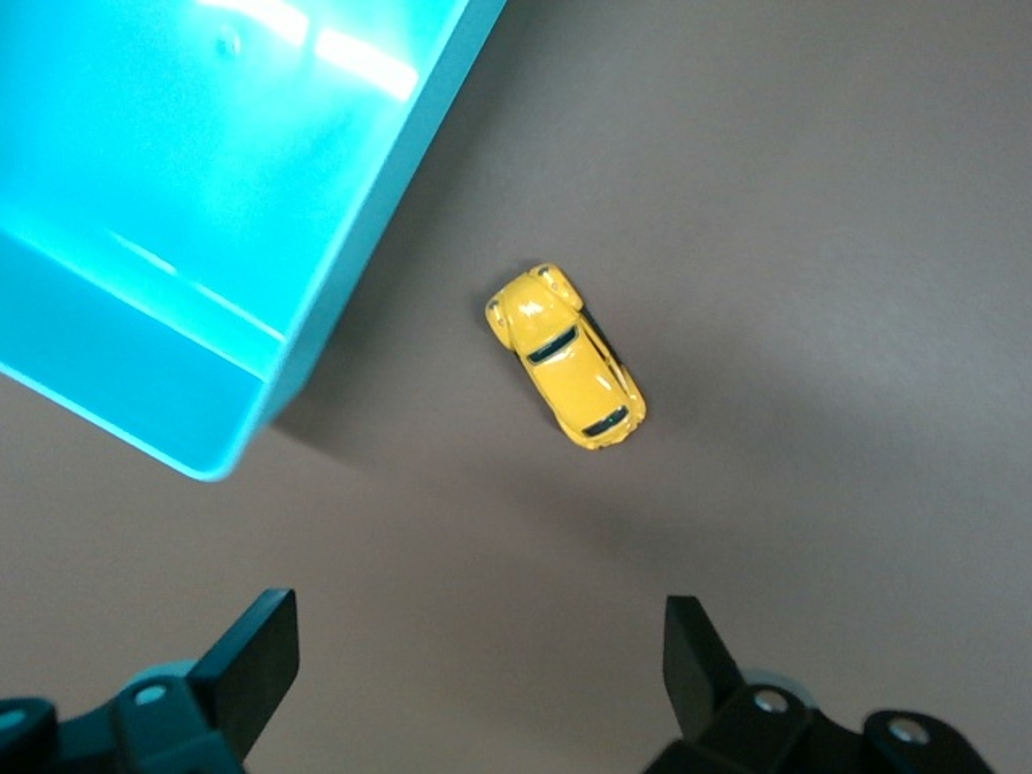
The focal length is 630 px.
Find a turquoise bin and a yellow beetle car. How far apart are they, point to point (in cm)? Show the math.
Turquoise bin: at (210, 157), depth ≈ 32.7 cm
Yellow beetle car: at (539, 318), depth ≈ 32.3 cm
Difference in the image plane ≈ 19.3 cm
Depth difference = 32.7 − 32.3 = 0.4 cm
Distance = √(difference in the image plane² + depth difference²) = √(19.3² + 0.4²) = 19.3 cm
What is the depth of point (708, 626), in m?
0.133
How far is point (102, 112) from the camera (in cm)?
32.2
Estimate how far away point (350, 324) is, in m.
0.350
